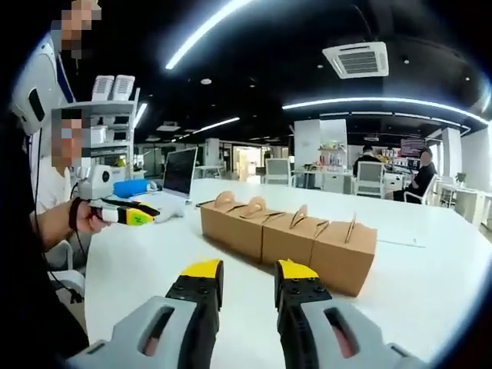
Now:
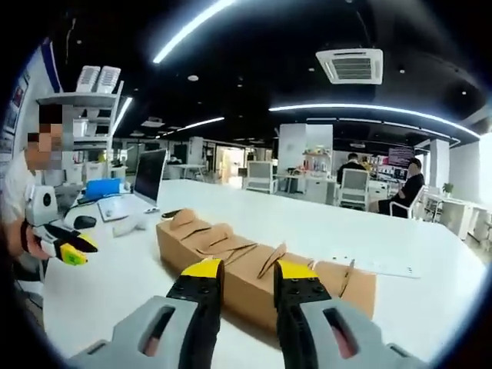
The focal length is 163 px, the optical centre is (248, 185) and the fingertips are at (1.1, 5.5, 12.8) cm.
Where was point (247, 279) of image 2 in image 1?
[282, 230]
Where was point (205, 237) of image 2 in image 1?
[244, 209]
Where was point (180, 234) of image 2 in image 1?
[223, 209]
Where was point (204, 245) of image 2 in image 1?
[245, 213]
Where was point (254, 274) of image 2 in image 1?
[286, 227]
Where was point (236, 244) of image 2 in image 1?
[270, 212]
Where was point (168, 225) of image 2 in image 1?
[211, 205]
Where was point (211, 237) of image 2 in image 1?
[251, 208]
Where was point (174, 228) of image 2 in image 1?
[217, 206]
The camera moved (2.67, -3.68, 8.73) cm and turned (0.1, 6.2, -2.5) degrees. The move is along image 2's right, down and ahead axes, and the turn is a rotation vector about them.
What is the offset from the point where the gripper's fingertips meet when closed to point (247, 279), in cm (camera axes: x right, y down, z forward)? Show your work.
Match in image 1: (282, 230)
Lens distortion: too large to triangulate
Depth by eye ≈ 16.9 cm
Right of the camera ≈ -0.1 cm
Down from the camera ≈ 11.1 cm
Offset = (right, down, depth) − fingertips = (-0.1, 11.1, 16.9) − (1.1, 5.5, 12.8) = (-1.2, 5.6, 4.1) cm
Is that point where the fingertips would close? no
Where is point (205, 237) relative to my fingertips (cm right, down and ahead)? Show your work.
Match in image 1: (244, 209)
Lens distortion: too large to triangulate
Depth by eye ≈ 26.4 cm
Right of the camera ≈ -7.4 cm
Down from the camera ≈ 8.9 cm
Offset = (right, down, depth) − fingertips = (-7.4, 8.9, 26.4) − (1.1, 5.5, 12.8) = (-8.5, 3.4, 13.6) cm
Is that point where the fingertips would close? no
